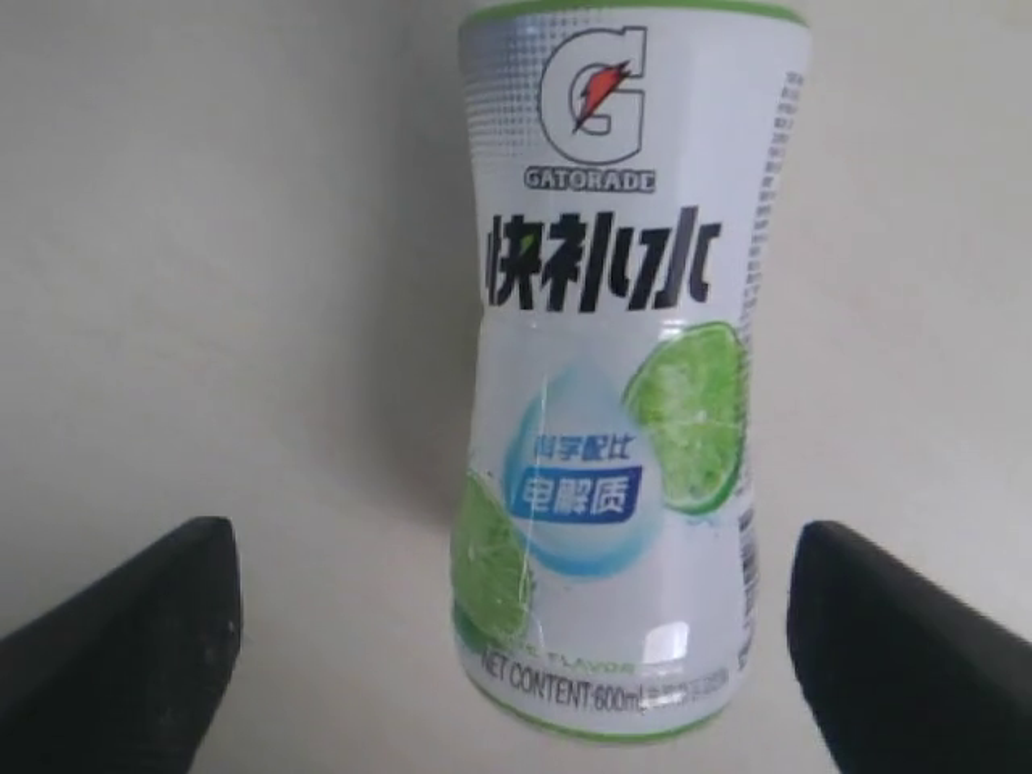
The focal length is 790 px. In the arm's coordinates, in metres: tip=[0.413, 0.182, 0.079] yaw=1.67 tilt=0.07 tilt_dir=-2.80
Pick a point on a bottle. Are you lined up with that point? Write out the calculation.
Bottle: pixel (621, 371)
Going straight down, the gripper lands at: (511, 463)
Offset right in the image ≈ 0.020 m
Offset up in the image ≈ 0.021 m
Image right, in the arm's axes = (cos(yaw), sin(yaw)) = (cos(1.67), sin(1.67)) = (-0.099, 0.995)
Image up, in the arm's axes = (-sin(yaw), cos(yaw)) = (-0.995, -0.099)
Move = offset right * image right + offset up * image up = 0.020 * (-0.099, 0.995) + 0.021 * (-0.995, -0.099) = (-0.023, 0.018) m
New position = tip + move = (0.413, 0.182) + (-0.023, 0.018) = (0.390, 0.200) m
Distance to move = sqrt((-0.023)^2 + 0.018^2) = 0.029 m
Lined up (within 0.02 m)? 0.029 >= 0.02, so no
